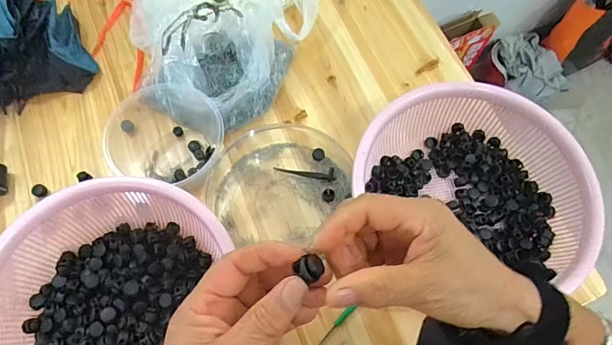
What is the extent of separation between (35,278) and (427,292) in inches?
20.68

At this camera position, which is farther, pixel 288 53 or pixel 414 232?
pixel 288 53

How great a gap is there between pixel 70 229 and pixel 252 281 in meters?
0.413

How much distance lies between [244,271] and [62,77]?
0.516 meters

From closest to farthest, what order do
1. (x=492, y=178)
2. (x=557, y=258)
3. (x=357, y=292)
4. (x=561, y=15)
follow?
(x=357, y=292), (x=557, y=258), (x=492, y=178), (x=561, y=15)

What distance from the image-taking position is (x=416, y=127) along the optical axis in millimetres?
612

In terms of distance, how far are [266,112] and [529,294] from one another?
450mm

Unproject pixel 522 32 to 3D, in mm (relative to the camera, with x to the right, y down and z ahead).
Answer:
(729, -471, 1416)

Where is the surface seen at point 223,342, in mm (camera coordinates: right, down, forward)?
(-45, 93, 231)

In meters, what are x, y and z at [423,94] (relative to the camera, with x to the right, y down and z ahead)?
(0.147, -0.098, 0.526)

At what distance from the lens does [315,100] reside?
0.645 metres

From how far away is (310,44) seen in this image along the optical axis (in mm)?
675

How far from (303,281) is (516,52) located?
4.666ft

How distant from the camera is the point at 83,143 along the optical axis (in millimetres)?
611

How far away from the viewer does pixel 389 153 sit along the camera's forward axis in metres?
0.583

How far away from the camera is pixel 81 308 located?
0.488 meters

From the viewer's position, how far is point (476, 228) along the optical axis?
0.557 meters

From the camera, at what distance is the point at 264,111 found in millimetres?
622

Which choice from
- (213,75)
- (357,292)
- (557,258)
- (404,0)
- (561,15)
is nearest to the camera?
(357,292)

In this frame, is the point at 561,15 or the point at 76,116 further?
the point at 561,15

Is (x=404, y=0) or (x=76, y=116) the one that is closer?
(x=76, y=116)

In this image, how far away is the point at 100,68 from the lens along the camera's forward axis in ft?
2.153

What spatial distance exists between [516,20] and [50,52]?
1.360 meters
